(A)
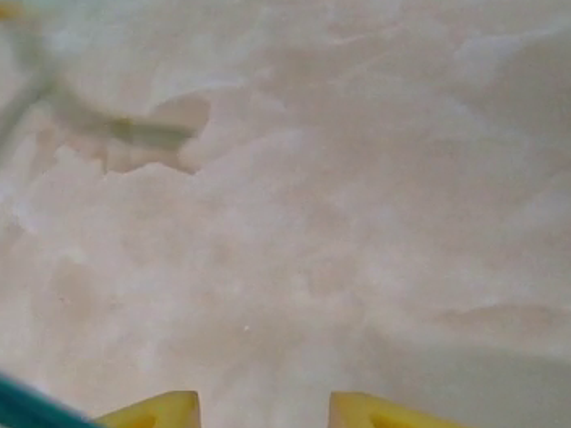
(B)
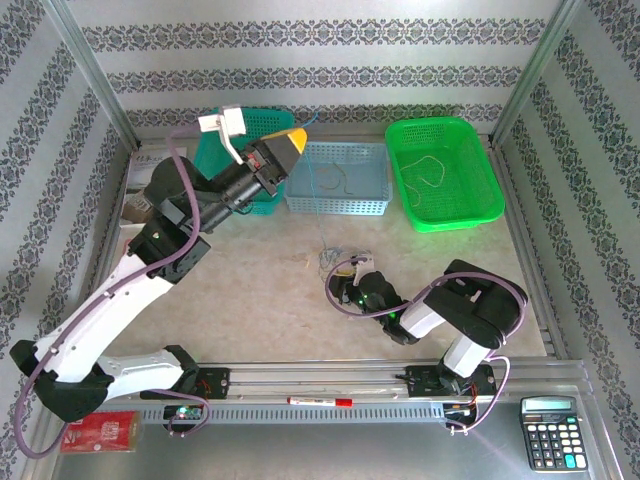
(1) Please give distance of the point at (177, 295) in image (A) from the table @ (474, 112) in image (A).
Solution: 8.0 centimetres
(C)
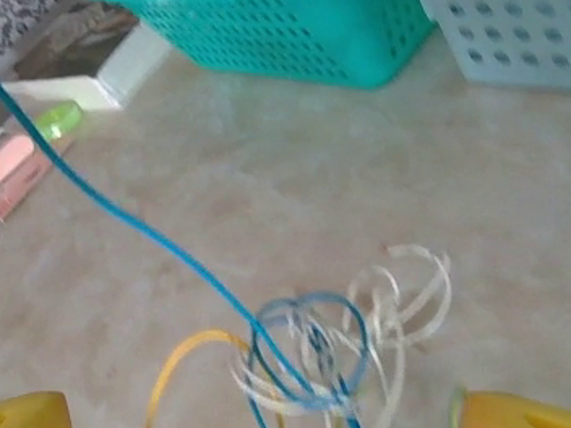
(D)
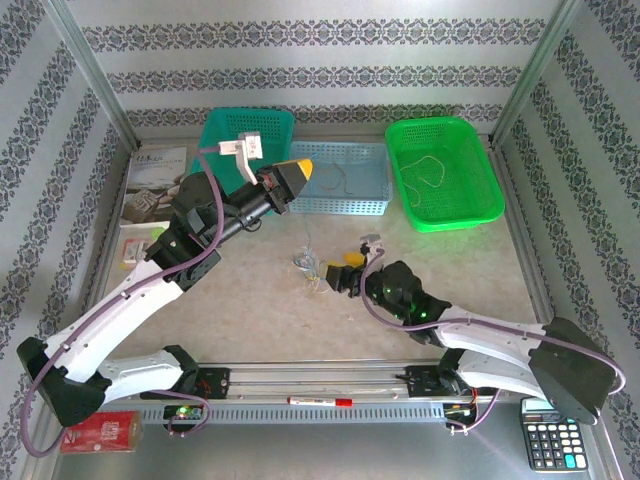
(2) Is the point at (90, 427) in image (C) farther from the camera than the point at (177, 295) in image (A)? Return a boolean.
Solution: True
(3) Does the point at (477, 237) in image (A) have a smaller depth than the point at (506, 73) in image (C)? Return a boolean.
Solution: True
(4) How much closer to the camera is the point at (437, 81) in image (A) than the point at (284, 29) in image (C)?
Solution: 21.3 centimetres
